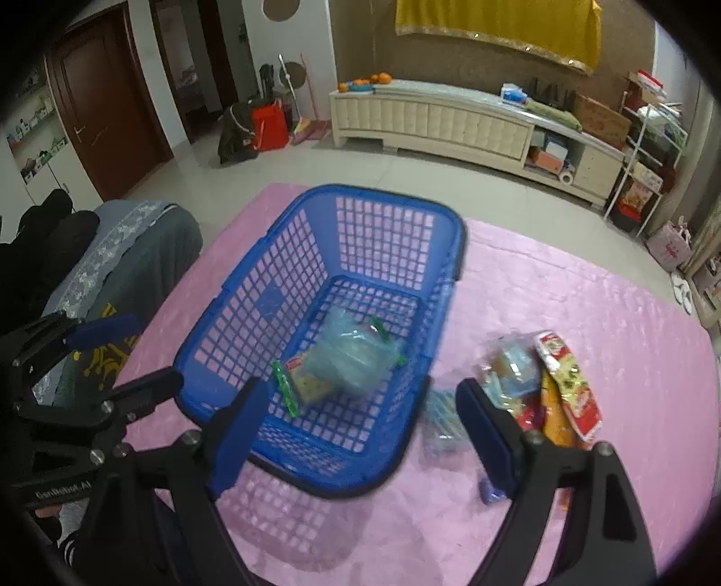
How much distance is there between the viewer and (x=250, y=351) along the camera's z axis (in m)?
0.258

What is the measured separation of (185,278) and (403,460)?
431mm

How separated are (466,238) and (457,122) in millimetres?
1322

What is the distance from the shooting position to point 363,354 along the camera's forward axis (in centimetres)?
25.5

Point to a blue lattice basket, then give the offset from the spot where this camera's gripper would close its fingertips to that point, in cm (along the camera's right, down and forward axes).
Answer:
(373, 196), offset (1.1, -15.0, 14.1)

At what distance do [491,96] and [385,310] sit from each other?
1504 mm

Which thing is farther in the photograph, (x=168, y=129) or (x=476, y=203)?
(x=168, y=129)

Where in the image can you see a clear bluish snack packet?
(343,361)

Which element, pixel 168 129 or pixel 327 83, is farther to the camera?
pixel 168 129

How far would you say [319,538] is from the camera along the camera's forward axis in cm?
19.5

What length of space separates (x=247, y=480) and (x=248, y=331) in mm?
159

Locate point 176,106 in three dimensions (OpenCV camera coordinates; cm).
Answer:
(-178.6, -192.5, 166.4)

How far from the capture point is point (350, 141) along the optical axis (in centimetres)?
153.6

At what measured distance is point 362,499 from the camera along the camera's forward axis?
218 mm

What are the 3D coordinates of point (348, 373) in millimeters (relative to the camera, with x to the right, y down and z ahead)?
(-12, 61, 246)

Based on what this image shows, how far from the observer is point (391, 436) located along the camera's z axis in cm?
14.5

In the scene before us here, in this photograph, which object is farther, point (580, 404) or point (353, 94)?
point (353, 94)

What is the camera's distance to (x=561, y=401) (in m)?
0.228

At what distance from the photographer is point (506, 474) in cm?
6.2
